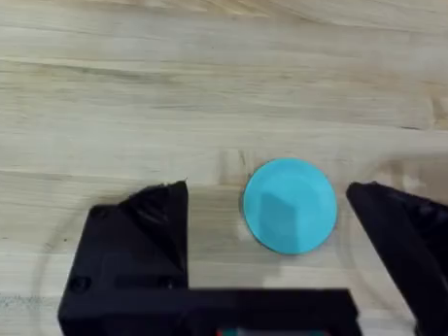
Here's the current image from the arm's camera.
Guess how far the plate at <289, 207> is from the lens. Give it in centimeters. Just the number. 43.1
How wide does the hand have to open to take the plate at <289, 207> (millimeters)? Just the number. 117
